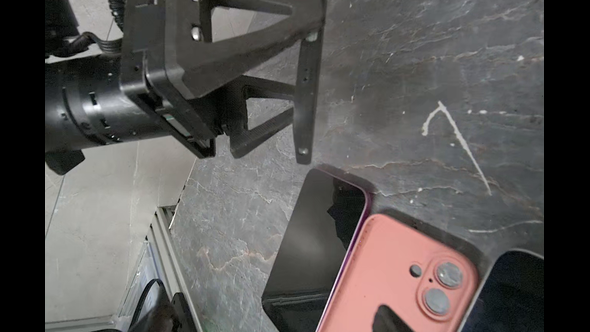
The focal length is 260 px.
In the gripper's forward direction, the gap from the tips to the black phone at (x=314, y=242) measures 121 mm.
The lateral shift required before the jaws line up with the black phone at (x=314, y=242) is 41 mm to the right.
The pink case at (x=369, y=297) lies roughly 127 mm from the fingertips.
